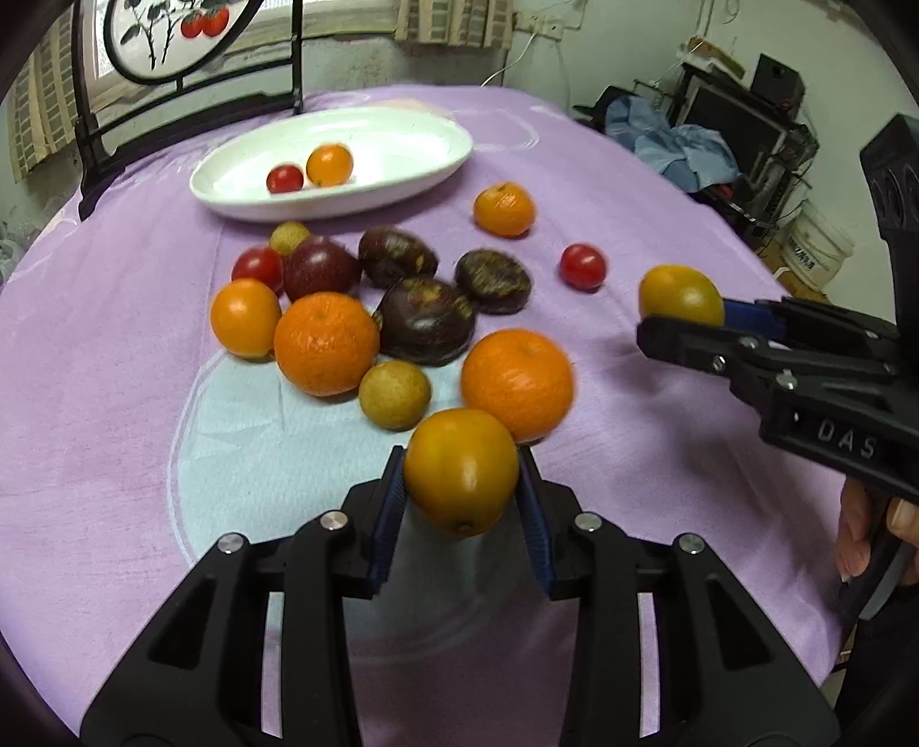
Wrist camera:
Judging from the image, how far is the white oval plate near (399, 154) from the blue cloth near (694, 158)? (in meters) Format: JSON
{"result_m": 0.952}
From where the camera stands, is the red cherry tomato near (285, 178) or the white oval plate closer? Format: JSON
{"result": "red cherry tomato"}
